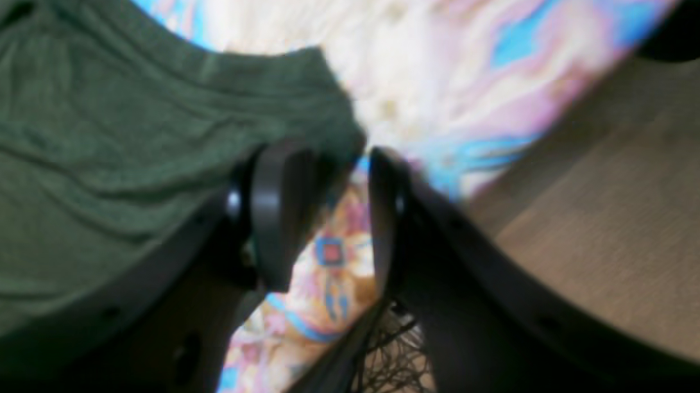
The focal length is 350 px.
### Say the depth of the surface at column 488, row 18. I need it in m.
0.119 m

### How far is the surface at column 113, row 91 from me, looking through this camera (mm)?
168 mm

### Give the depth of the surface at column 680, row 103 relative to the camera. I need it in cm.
65.0 cm

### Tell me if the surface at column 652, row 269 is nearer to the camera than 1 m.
yes

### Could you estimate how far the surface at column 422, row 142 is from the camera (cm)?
13.5 cm

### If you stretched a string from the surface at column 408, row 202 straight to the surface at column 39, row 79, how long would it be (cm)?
22.2 cm

